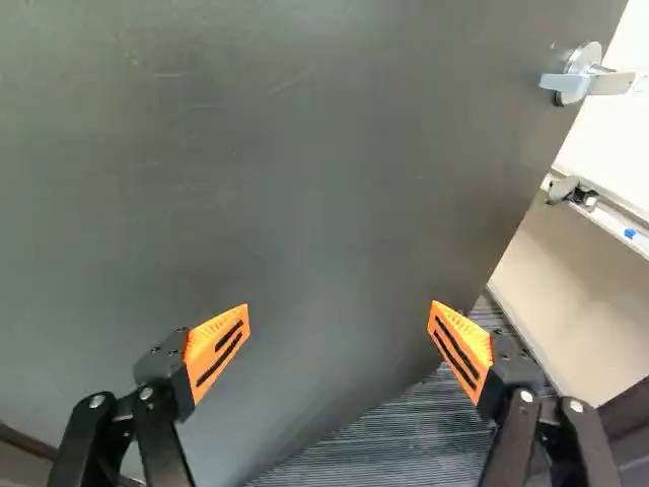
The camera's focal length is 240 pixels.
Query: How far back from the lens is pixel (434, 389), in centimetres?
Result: That's 96.7 centimetres.
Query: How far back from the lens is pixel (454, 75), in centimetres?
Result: That's 26.7 centimetres.
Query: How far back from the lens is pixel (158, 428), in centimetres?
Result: That's 9.0 centimetres.
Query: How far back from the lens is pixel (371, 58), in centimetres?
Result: That's 22.3 centimetres.
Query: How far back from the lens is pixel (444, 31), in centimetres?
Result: That's 23.5 centimetres.
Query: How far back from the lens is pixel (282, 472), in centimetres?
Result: That's 77.6 centimetres.
